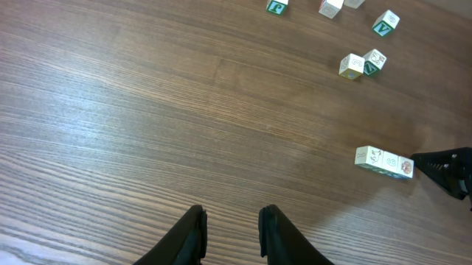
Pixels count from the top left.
axial distance tip to the pale cube seen at <376, 59> - 36.9 centimetres
the cat cube seen at <377, 160> horizontal side vs hand - right
the pale cube seen at <376, 59> height off gripper centerline, wrist view - 0.4 centimetres up
the pale cube seen at <376, 59> left or right of hand - right
the cat cube seen at <377, 160> axial distance ahead of gripper - 25.3 centimetres
